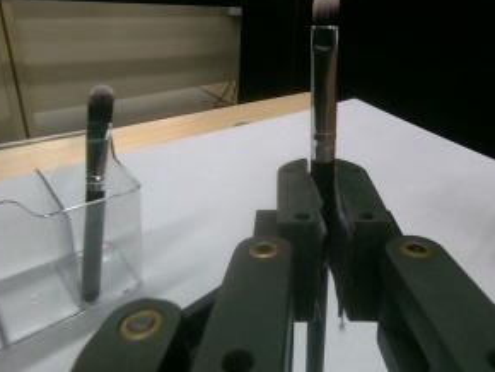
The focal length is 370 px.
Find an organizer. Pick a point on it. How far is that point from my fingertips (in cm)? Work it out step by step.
Where the fingertips would meet: at (317, 188), depth ≈ 11.2 cm
Organizer: at (5, 209), depth ≈ 17.4 cm
Ahead = object depth − fingertip depth = 17.4 − 11.2 = 6.2 cm
Right of the fingertips ≈ -14.2 cm
Down from the fingertips ≈ 1.4 cm
Total distance = √(ahead² + right² + down²) = √(6.2² + (-14.2)² + 1.4²) = 15.6 cm
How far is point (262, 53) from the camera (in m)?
1.47
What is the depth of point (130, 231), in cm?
23.4
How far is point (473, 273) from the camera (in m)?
0.34
